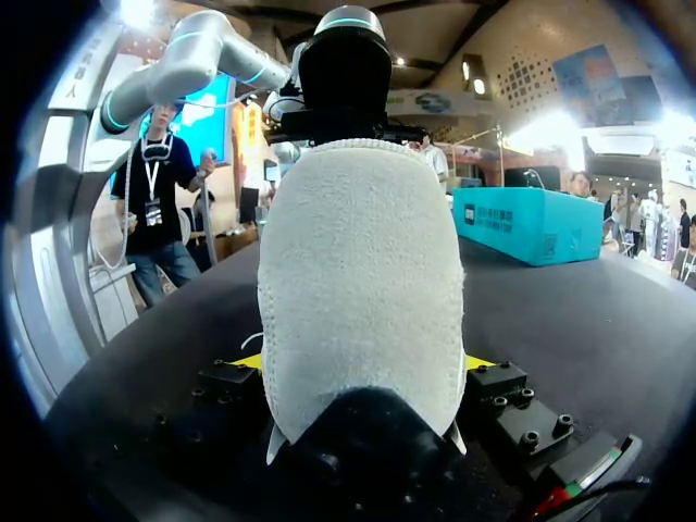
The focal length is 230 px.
From where this photo was taken, how far away is the spot at pixel (224, 266)?
~43.1 centimetres.

For the spot at pixel (491, 133) and the spot at pixel (221, 367), whose distance to the camera is larger?
The spot at pixel (491, 133).

The spot at pixel (451, 152) or the spot at pixel (501, 114), which one's closer?
The spot at pixel (501, 114).

How far does the camera sit from the spot at pixel (273, 257)?
~6.3 centimetres.

